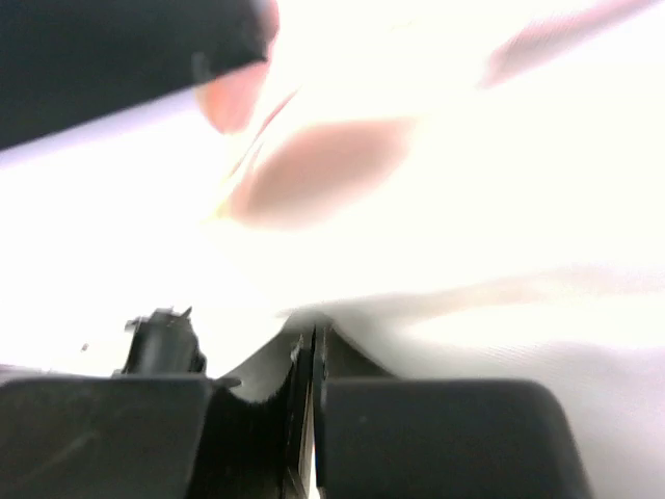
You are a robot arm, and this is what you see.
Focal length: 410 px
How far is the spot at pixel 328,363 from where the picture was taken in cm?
Approx. 8.8 centimetres
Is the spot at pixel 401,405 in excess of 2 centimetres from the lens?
Yes
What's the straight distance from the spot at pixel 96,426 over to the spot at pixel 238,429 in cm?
Approx. 1.5 centimetres
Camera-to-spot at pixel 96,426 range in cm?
Approx. 3.2 centimetres
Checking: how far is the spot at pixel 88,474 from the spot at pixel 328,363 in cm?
Approx. 6.1 centimetres
